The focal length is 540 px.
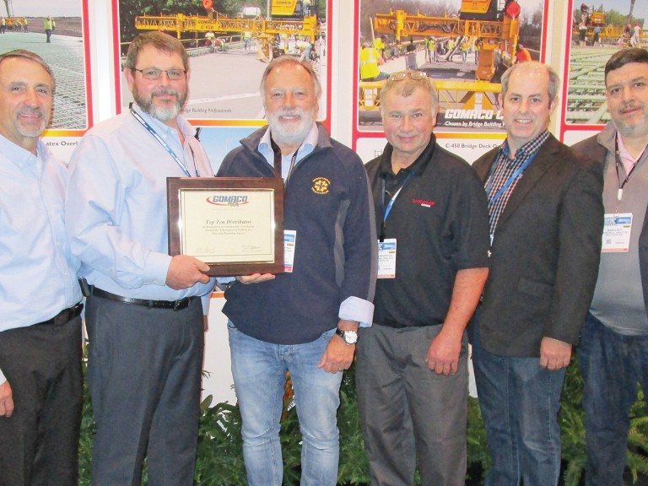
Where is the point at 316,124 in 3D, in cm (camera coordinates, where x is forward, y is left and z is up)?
(236, 3, 52)

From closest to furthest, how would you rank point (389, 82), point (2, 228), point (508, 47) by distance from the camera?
point (2, 228)
point (389, 82)
point (508, 47)

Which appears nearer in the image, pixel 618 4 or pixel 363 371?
pixel 363 371

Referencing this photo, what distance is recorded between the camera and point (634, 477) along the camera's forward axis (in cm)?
311

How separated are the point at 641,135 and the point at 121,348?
2.38 metres

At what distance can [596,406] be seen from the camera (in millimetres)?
2508

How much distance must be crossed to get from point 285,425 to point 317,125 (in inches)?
73.2

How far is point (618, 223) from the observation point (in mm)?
2301

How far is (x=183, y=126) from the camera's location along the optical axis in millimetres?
2346

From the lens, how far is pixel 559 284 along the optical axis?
2236 mm

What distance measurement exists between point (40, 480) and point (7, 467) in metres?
0.20

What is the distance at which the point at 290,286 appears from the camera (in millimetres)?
2225

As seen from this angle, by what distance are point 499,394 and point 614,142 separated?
126cm

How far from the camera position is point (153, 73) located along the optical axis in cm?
217

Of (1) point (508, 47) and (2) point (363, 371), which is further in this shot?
(1) point (508, 47)

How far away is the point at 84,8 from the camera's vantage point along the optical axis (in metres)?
3.14

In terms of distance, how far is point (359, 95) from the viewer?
350cm

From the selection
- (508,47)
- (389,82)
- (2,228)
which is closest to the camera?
(2,228)

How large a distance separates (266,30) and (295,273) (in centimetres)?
182

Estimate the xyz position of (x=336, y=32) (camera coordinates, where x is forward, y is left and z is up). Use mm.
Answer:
(3403, -78, 1329)

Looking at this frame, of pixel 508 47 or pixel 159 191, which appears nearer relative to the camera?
pixel 159 191

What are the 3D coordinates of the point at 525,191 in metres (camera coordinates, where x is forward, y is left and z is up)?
(2.27, -0.86, 0.22)

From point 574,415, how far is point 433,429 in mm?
1527
